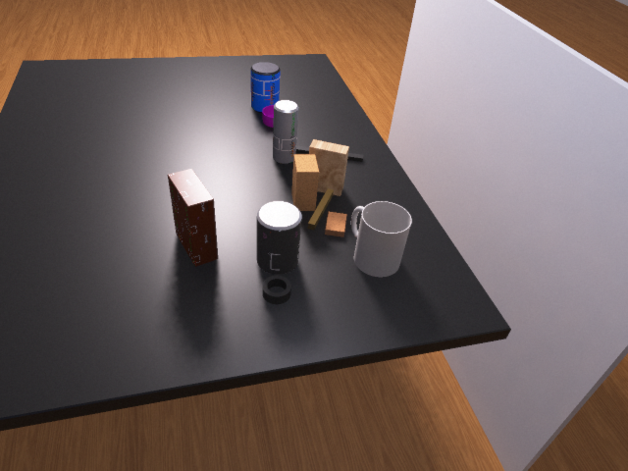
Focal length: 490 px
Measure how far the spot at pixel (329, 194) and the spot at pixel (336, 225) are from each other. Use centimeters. 10 cm.
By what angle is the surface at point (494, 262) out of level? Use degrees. 90°.
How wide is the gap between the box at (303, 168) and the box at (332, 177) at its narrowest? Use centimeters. 1 cm.
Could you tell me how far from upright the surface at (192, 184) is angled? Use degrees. 90°.
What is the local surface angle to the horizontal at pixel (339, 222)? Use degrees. 0°.
